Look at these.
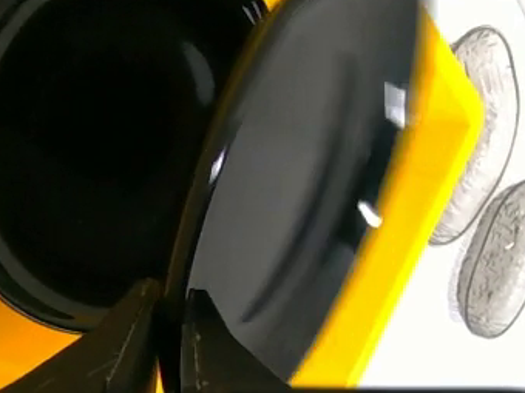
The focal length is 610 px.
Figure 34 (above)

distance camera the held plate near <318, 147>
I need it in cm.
About 19.9 cm.
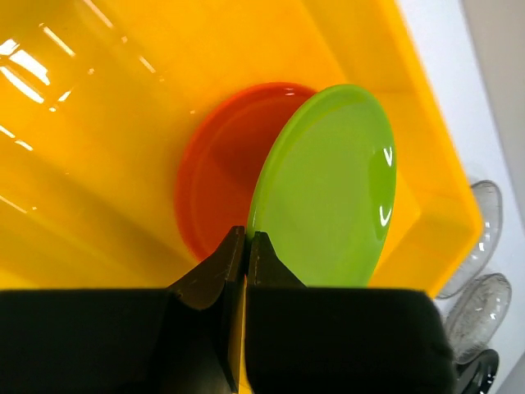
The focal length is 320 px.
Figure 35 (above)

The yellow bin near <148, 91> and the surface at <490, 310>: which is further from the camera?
The surface at <490, 310>.
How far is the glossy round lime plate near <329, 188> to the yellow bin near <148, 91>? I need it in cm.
About 12.3 cm.
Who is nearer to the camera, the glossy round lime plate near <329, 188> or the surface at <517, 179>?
The glossy round lime plate near <329, 188>.
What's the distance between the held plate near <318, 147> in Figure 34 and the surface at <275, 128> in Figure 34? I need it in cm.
About 2.8 cm.
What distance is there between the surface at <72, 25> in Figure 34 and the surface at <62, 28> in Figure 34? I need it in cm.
About 0.4 cm.
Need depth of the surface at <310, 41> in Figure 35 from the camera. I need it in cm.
About 23.2 cm.
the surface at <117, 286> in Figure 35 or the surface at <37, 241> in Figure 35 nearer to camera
The surface at <37, 241> in Figure 35.
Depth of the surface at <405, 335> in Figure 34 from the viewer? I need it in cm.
About 49.5 cm.
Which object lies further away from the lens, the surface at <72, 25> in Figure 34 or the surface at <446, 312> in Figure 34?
The surface at <446, 312> in Figure 34.
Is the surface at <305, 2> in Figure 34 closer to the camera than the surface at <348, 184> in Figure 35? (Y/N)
Y.
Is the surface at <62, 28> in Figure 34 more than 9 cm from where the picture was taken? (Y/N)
Y.
